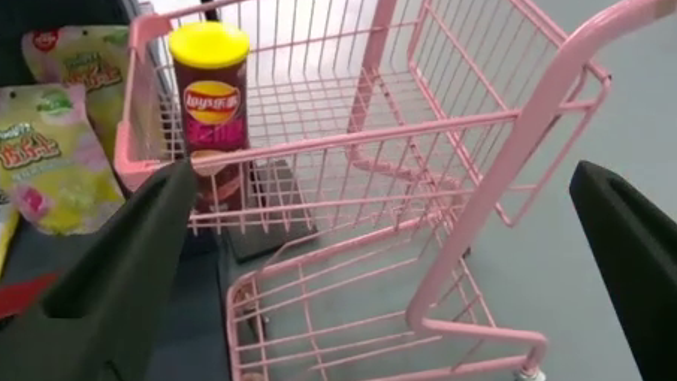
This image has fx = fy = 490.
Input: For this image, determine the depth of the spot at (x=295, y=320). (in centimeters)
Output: Its depth is about 110.1 cm.
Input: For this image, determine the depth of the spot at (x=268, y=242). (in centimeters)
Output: Its depth is about 121.6 cm.
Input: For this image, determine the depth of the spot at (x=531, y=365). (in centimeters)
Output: Its depth is about 98.4 cm.
